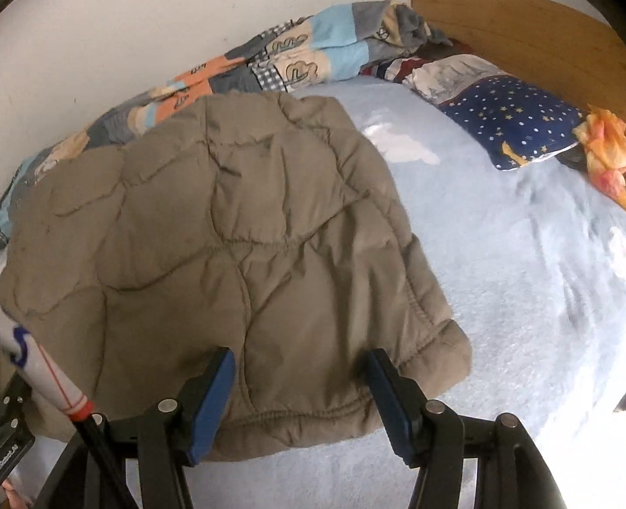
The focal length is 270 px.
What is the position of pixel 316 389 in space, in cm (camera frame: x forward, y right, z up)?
(11.0, 0.2, -6.0)

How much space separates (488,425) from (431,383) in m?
0.050

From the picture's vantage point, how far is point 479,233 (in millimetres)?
238

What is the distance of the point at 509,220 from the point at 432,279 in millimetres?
204

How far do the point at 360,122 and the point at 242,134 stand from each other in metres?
0.306

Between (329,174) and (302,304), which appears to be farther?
(329,174)

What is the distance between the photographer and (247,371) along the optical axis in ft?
0.387

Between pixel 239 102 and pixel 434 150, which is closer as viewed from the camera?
pixel 239 102

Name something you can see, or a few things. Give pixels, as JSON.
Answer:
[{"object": "wooden headboard", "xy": [524, 28]}, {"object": "starry blue pillow", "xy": [515, 116]}]

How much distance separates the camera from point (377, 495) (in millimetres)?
121

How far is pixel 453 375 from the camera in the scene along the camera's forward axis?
113mm

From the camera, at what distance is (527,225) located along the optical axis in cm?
24.1

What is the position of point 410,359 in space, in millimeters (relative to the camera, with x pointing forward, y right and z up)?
(113, 46, -48)

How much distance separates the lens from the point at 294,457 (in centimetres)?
14.4

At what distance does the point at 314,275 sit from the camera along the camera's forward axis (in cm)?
14.3

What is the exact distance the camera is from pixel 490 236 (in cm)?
23.5

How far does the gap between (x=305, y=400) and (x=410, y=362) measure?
0.051 meters

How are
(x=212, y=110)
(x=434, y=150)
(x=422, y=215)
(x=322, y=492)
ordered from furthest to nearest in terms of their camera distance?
1. (x=434, y=150)
2. (x=422, y=215)
3. (x=212, y=110)
4. (x=322, y=492)
